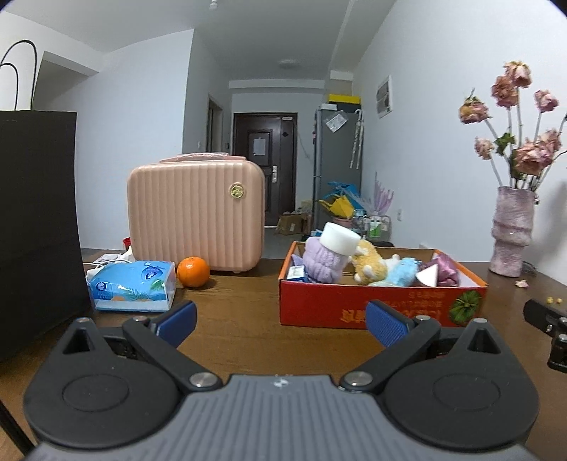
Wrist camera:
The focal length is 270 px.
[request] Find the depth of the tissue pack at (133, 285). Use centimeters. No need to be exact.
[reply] 36 centimeters.
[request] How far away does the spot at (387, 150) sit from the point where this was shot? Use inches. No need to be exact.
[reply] 83 inches.
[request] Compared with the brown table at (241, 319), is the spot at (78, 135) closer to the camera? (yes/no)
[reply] No.
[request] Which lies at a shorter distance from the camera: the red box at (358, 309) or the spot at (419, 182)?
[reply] The red box at (358, 309).
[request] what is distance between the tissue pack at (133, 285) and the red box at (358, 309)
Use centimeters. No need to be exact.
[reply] 33 centimeters.
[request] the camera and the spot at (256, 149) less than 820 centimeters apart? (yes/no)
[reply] Yes.
